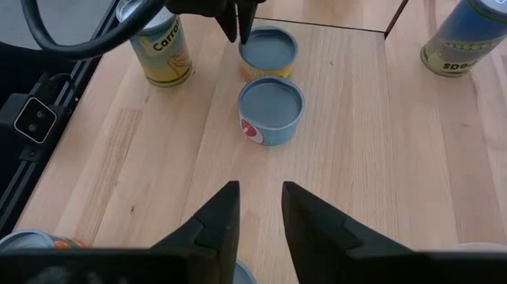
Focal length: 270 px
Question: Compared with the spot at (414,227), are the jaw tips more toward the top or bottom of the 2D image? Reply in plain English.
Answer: The jaw tips are closer to the top edge than the spot at (414,227).

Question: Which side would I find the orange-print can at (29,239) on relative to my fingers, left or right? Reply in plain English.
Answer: For the orange-print can at (29,239), it's left.

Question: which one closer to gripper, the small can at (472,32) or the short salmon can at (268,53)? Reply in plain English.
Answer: The answer is the short salmon can.

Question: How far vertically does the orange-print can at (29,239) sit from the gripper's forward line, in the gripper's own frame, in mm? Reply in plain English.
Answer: Estimate: 100mm down.

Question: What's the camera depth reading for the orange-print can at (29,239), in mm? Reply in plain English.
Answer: Somewhere near 238mm.

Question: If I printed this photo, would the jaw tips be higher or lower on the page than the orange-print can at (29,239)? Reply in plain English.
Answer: The jaw tips are higher in the photo.

